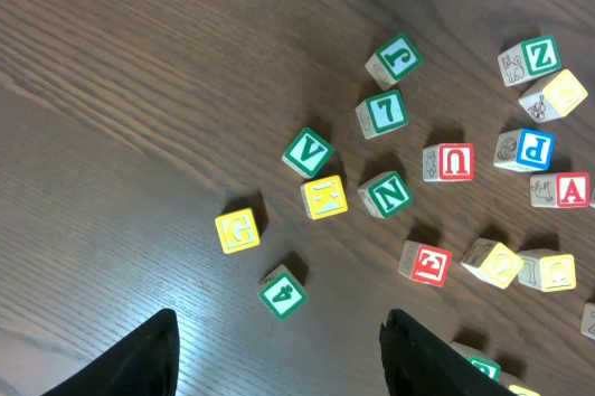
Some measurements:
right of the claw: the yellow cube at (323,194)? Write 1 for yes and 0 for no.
1
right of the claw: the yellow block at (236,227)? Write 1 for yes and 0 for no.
0
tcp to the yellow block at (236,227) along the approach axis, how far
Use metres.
0.180 metres
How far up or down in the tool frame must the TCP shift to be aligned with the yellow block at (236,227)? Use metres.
0.074 metres down
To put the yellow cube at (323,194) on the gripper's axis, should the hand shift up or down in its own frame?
down
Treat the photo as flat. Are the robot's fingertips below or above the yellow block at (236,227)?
below
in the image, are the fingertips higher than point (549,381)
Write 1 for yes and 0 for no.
1
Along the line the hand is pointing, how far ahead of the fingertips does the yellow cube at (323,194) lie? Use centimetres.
19.5 centimetres
